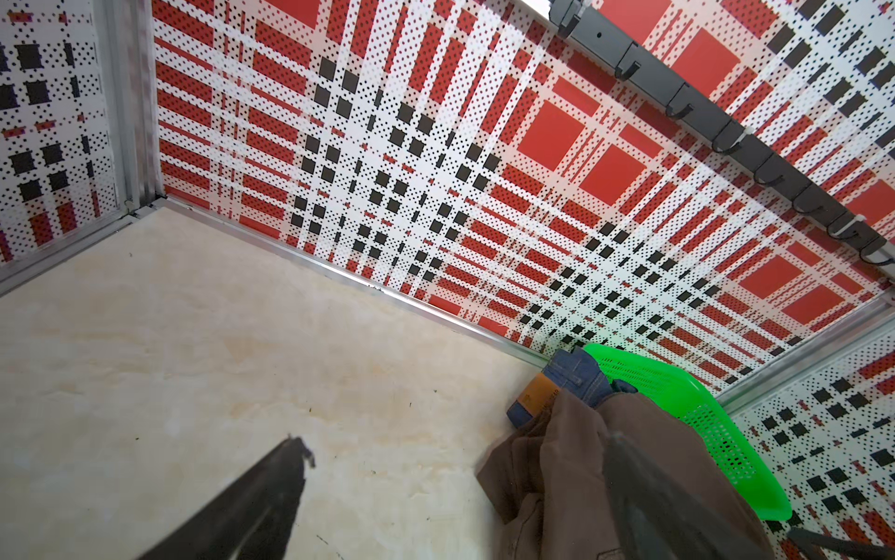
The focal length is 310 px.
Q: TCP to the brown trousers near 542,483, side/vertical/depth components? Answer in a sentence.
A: I'd say 101 mm to the right, 264 mm down and 154 mm forward.
